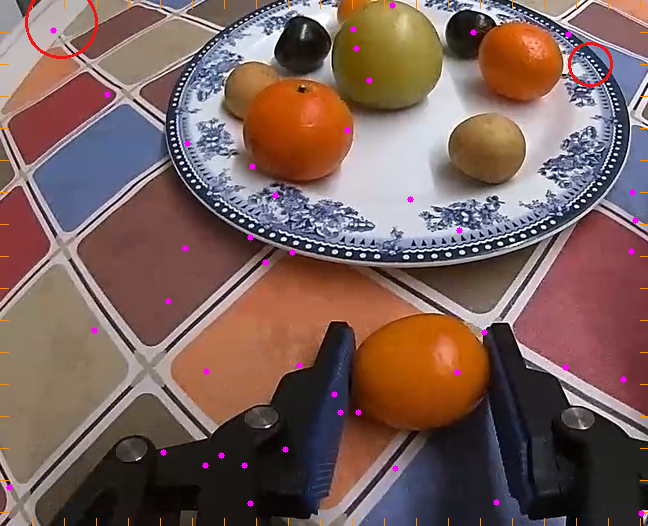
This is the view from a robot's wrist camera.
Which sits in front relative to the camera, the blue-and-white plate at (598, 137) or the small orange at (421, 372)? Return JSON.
{"answer": "small orange"}
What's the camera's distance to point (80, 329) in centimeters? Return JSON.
{"answer_cm": 14.7}
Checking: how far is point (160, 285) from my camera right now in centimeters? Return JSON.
{"answer_cm": 15.4}
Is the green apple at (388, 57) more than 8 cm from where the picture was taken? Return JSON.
{"answer": true}
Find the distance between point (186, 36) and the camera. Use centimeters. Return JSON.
{"answer_cm": 25.9}
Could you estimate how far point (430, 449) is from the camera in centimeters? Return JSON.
{"answer_cm": 11.4}
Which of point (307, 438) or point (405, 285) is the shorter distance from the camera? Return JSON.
{"answer": "point (307, 438)"}
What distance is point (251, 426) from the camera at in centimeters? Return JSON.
{"answer_cm": 8.4}
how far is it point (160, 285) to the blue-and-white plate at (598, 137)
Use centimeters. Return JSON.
{"answer_cm": 18.4}
